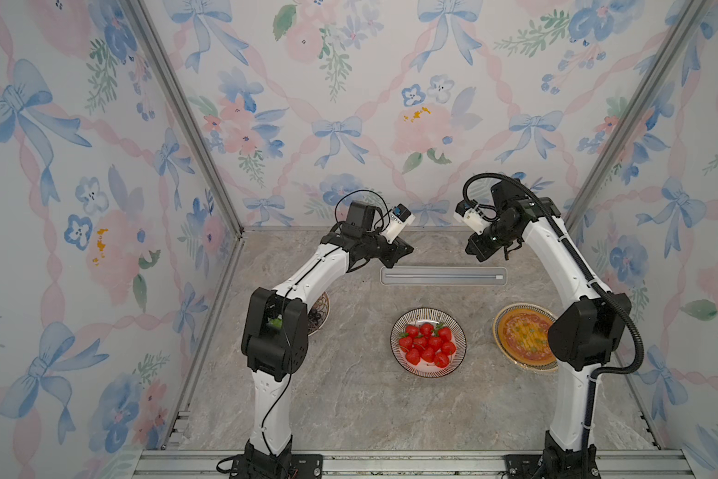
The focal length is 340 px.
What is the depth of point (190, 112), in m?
0.926
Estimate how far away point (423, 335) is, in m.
0.940
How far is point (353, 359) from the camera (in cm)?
93.3
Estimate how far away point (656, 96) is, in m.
0.866
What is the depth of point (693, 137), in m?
0.801
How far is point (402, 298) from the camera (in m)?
1.056
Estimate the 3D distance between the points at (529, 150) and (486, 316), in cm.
51.4
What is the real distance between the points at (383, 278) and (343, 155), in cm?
40.0
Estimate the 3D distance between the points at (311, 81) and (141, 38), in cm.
37.7
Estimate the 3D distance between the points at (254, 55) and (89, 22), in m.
0.309
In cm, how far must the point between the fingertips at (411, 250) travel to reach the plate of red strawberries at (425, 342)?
25.1
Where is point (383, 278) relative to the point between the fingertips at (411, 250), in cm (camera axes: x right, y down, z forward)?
-7.5, 7.7, 4.7
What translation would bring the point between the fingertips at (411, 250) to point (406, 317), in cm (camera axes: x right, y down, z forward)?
-0.9, 18.7, 5.7
